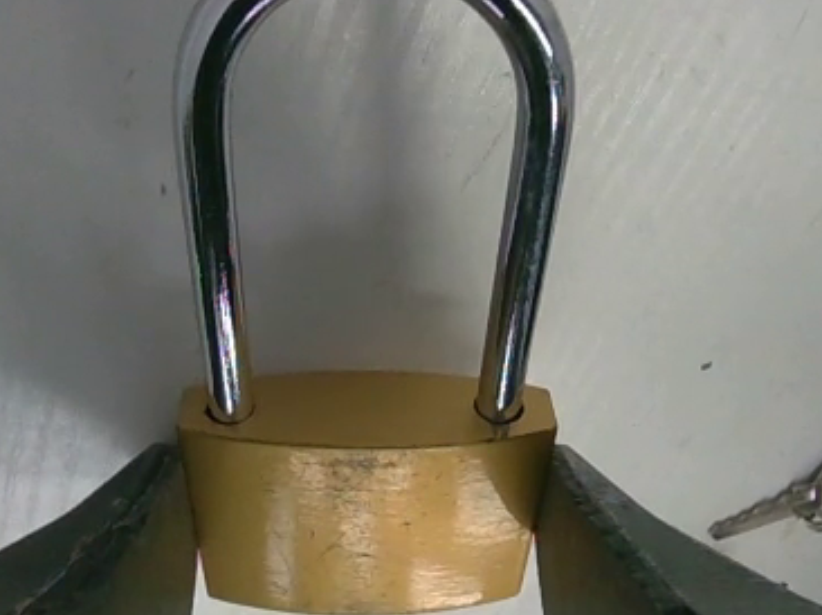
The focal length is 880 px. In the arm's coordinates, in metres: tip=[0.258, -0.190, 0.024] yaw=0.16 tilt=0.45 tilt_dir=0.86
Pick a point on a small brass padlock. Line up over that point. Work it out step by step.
Small brass padlock: pixel (353, 492)
Spot straight below the gripper: (372, 461)
Gap right in the image ≈ -0.009 m
Gap up in the image ≈ 0.012 m (measured in the arm's xy plane; from this camera angle, the point appears below the landing spot)
Image right, in the arm's axes = (cos(yaw), sin(yaw)) = (cos(0.16), sin(0.16)) = (0.987, 0.159)
Image up, in the arm's axes = (-sin(yaw), cos(yaw)) = (-0.159, 0.987)
Move = gap right * image right + gap up * image up = -0.009 * (0.987, 0.159) + 0.012 * (-0.159, 0.987) = (-0.011, 0.010) m
Target = tip + move = (0.258, -0.190) + (-0.011, 0.010) = (0.247, -0.180) m
Length of the move = sqrt((-0.011)^2 + 0.010^2) = 0.015 m
Lined up before moving (within 0.02 m)? 0.015 < 0.02, so yes
